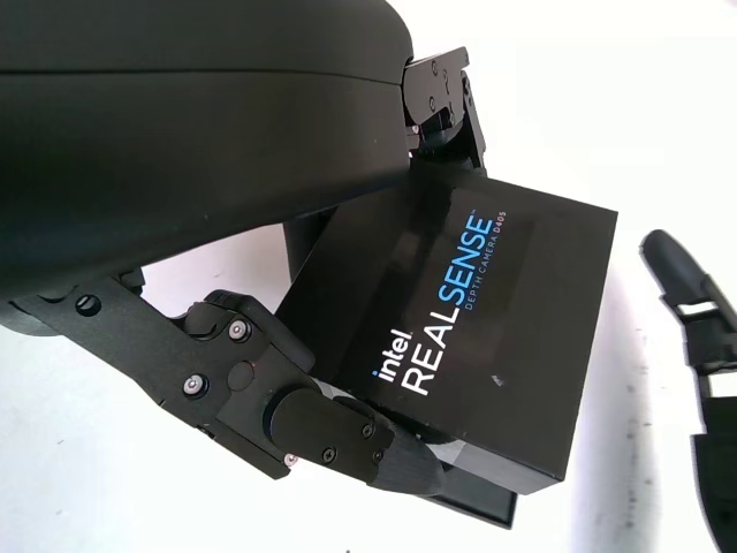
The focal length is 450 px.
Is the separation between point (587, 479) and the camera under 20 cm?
No.
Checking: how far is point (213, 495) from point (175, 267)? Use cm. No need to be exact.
About 12 cm.
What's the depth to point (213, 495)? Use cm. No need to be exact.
About 22 cm.
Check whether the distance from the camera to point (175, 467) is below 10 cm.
No.
